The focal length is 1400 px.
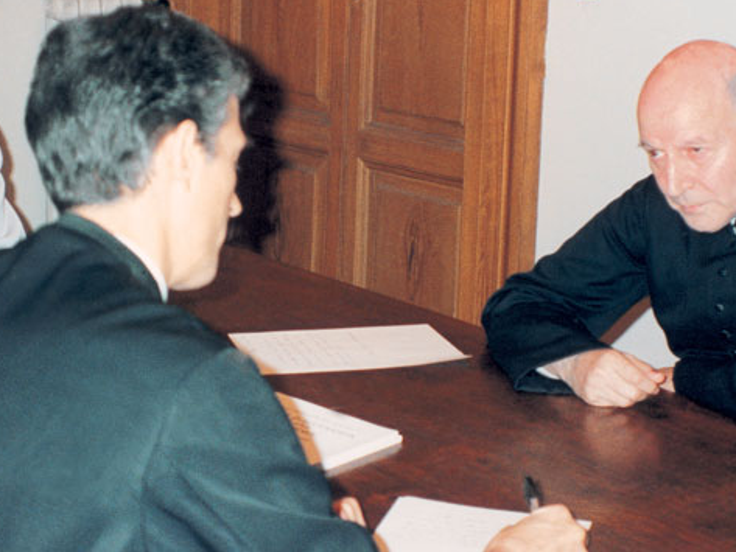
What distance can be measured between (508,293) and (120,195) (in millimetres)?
1200

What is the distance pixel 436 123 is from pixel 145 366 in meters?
3.23

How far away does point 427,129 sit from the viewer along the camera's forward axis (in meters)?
4.28

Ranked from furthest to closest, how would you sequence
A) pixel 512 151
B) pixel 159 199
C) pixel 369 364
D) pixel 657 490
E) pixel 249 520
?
pixel 512 151 > pixel 369 364 > pixel 657 490 > pixel 159 199 > pixel 249 520

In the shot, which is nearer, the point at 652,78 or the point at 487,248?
the point at 652,78

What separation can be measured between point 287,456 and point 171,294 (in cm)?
130

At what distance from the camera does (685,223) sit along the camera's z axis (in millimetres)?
2428

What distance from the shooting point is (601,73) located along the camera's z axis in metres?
3.74

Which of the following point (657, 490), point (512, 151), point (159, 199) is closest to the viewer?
point (159, 199)

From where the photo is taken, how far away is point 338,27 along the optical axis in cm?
453

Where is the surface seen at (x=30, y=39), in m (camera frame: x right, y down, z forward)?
(-1.18, -0.83, 4.83)

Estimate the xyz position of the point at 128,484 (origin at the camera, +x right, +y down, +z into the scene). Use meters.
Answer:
(-0.18, 0.16, 1.07)

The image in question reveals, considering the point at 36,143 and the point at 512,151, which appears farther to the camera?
the point at 512,151

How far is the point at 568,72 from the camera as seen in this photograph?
3.84m

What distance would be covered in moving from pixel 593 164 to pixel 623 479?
215cm

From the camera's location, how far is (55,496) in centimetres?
107

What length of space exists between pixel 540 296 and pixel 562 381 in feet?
1.15

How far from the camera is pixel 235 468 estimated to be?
3.55ft

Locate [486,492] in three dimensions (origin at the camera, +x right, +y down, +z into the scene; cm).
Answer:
(14, 26, 167)

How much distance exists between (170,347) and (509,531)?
0.51 metres

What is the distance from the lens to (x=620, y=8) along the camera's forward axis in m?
3.66

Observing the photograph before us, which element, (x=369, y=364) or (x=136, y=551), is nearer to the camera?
(x=136, y=551)

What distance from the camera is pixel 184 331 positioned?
1.12 m
